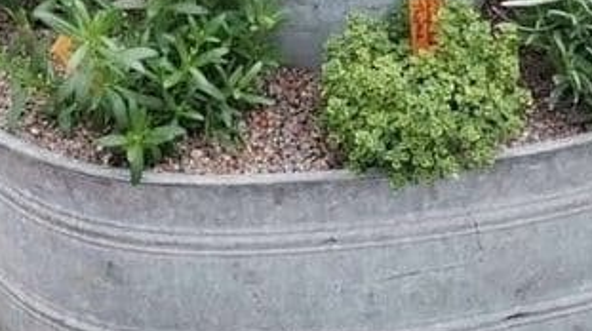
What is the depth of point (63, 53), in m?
2.39
